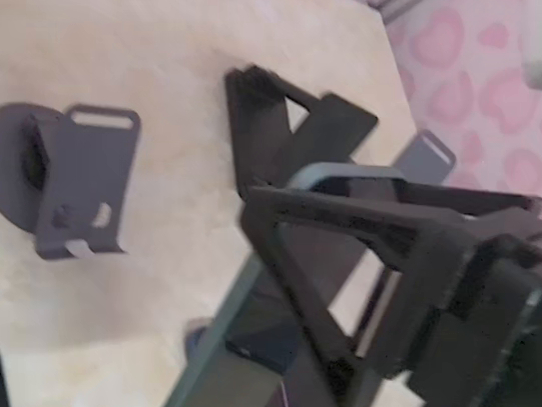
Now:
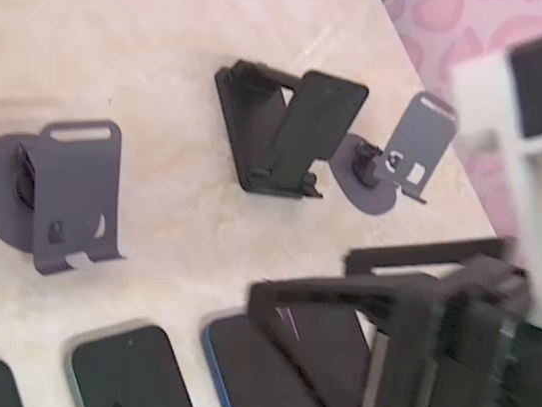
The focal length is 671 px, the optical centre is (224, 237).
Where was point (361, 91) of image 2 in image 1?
[371, 120]
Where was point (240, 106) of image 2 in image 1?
[243, 111]
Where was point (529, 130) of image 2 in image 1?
moved
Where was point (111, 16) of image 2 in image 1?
out of view
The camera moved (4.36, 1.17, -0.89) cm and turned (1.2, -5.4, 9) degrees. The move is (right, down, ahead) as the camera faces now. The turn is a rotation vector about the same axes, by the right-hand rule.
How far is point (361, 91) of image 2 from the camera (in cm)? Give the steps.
Match in image 1: (371, 120)
Lens distortion: small, but non-square pixels can throw off triangulation
Depth: about 52.4 cm
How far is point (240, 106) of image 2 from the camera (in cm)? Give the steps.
Match in image 1: (243, 111)
Lens distortion: small, but non-square pixels can throw off triangulation
Depth: about 57.9 cm
